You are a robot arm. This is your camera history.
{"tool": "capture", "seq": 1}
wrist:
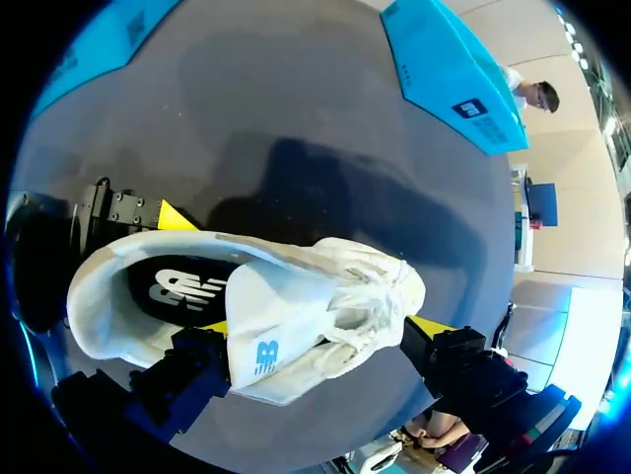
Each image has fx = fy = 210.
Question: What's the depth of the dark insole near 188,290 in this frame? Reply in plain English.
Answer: Approximately 0.119 m.

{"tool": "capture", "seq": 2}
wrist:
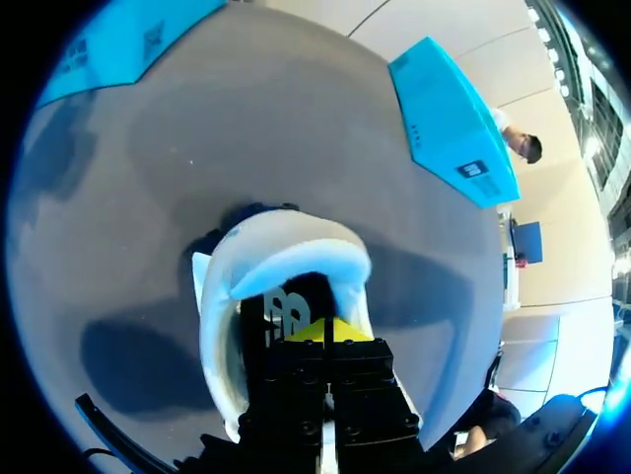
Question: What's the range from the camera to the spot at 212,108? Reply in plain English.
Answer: Roughly 0.147 m from the viewpoint.

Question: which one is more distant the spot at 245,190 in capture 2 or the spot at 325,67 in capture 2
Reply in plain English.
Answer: It's the spot at 325,67 in capture 2.

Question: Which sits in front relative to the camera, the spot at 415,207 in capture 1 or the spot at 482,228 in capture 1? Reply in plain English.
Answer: Pretty sure it's the spot at 415,207 in capture 1.

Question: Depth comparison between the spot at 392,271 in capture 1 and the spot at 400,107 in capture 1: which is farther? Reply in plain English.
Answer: My answer is the spot at 400,107 in capture 1.

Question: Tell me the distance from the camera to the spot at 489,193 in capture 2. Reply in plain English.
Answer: Close to 0.379 m.

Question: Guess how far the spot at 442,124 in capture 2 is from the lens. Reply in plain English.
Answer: Close to 0.248 m.

